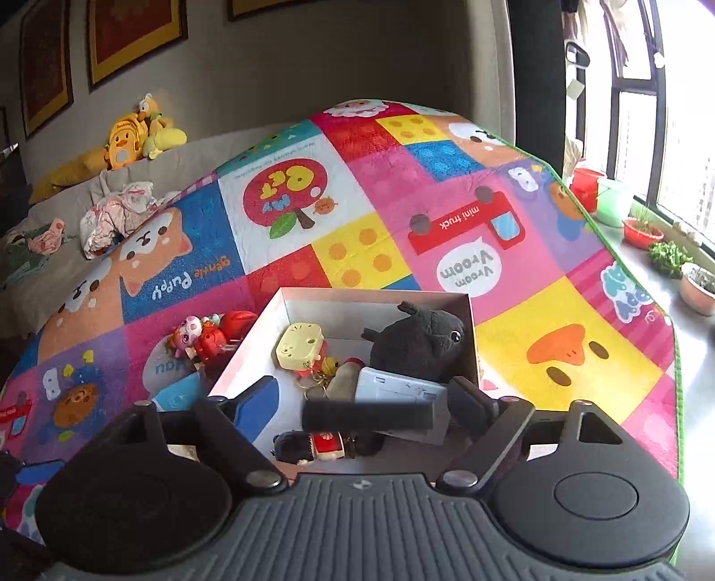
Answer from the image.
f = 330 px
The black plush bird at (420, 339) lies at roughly 26.3 cm from the camera.
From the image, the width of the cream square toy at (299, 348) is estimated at 4.6 cm.
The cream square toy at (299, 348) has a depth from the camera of 33.1 cm.
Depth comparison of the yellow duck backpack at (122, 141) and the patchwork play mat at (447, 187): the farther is the yellow duck backpack.
